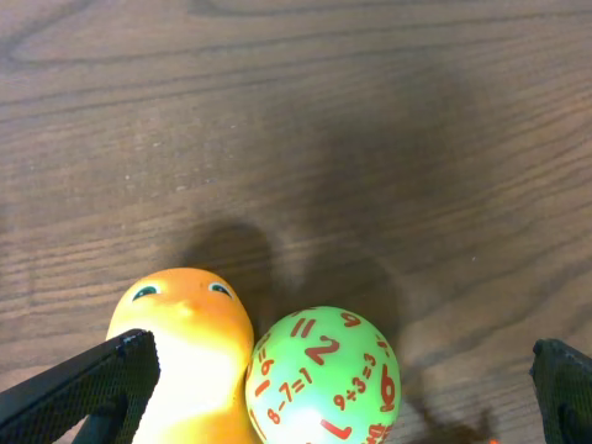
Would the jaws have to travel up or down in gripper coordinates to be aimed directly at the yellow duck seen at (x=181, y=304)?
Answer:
down
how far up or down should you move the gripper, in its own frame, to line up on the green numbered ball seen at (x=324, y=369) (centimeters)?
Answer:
down by 4.0
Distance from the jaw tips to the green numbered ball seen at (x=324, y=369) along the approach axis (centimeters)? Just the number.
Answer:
4.0
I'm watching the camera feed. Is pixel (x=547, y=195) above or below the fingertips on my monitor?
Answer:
above
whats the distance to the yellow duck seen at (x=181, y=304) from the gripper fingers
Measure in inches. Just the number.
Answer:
3.4
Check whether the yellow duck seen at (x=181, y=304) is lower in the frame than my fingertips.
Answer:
no
